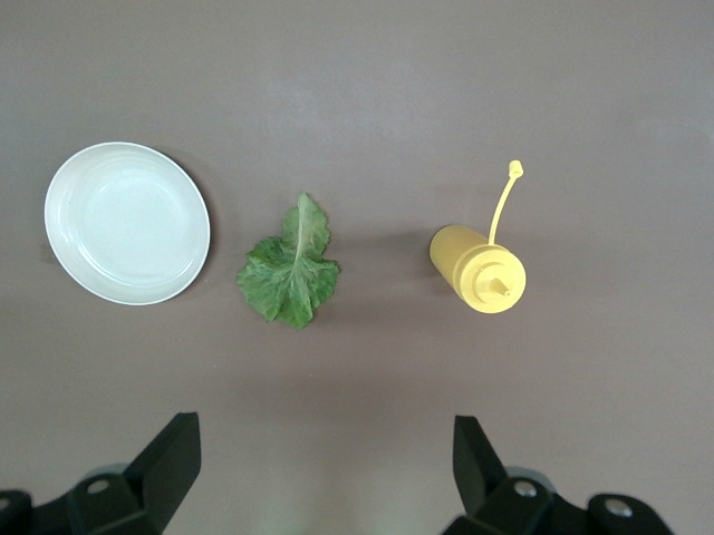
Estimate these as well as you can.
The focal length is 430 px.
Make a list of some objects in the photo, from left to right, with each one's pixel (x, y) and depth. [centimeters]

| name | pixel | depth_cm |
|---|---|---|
| white plate | [126, 222] | 53.9 |
| green lettuce leaf | [285, 278] | 55.0 |
| yellow squeeze bottle | [483, 273] | 38.8 |

